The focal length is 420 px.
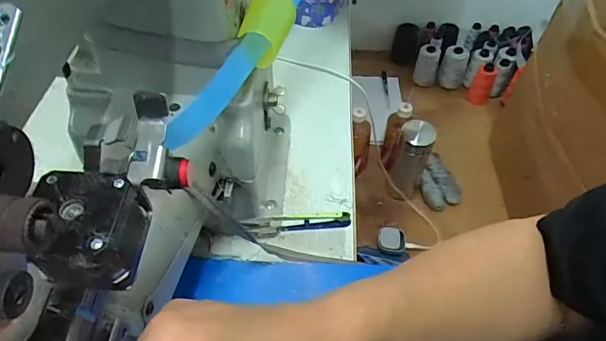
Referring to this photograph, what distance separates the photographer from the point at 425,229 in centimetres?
101.0

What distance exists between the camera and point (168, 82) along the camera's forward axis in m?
0.346

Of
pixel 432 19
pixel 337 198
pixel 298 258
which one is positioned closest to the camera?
pixel 298 258

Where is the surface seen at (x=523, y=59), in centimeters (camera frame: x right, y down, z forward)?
(58.4, -29.3, 112.2)

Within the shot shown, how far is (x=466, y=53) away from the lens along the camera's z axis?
1.126m

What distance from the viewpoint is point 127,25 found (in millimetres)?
313

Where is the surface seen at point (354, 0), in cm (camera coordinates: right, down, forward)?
(10.6, -34.7, 86.6)

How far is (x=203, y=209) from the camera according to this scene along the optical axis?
33.7cm

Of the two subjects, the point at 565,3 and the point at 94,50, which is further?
the point at 565,3

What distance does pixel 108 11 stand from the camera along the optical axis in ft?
1.003

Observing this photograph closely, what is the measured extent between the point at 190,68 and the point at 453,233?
2.598 feet

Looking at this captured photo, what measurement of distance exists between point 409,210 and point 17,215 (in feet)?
3.197

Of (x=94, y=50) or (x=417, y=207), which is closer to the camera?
(x=94, y=50)

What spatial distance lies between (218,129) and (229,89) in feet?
0.118

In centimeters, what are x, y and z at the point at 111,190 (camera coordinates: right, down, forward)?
(-8.5, 0.9, 18.9)

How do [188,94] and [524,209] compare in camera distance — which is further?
[524,209]

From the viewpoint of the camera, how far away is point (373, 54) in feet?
4.233

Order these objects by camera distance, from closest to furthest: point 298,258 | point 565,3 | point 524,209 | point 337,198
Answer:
point 298,258, point 337,198, point 565,3, point 524,209

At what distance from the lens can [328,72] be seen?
0.646 meters

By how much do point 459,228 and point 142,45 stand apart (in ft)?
2.737

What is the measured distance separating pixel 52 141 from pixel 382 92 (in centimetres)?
91.4

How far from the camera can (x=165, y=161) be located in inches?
8.53

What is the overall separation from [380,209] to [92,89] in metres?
0.762
